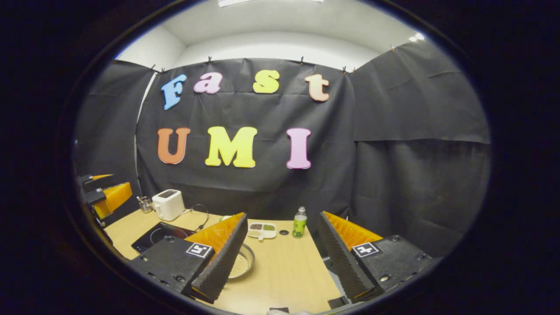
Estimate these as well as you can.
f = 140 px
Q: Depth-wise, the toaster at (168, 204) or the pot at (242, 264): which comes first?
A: the pot
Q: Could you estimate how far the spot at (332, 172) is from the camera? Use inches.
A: approx. 37.7 in
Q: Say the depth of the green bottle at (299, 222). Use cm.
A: approx. 60.7 cm
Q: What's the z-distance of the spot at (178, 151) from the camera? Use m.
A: approx. 0.831 m
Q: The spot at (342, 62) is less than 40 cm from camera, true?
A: no
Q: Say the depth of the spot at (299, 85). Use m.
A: approx. 0.935 m
